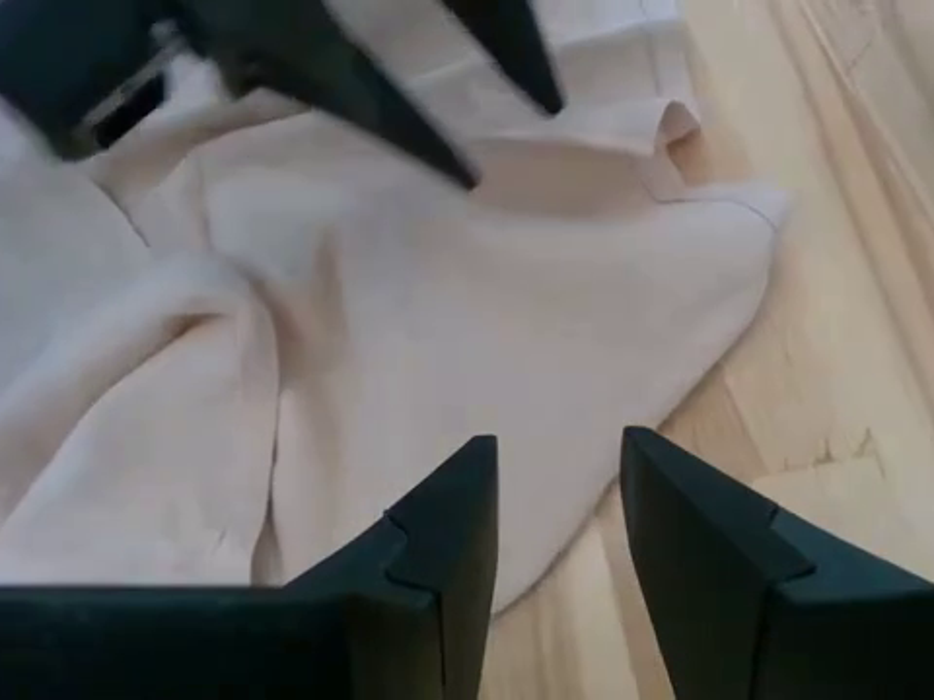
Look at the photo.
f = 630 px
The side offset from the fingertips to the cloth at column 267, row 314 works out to 10.5 centimeters left.
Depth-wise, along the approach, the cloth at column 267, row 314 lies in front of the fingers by 14.5 centimeters.
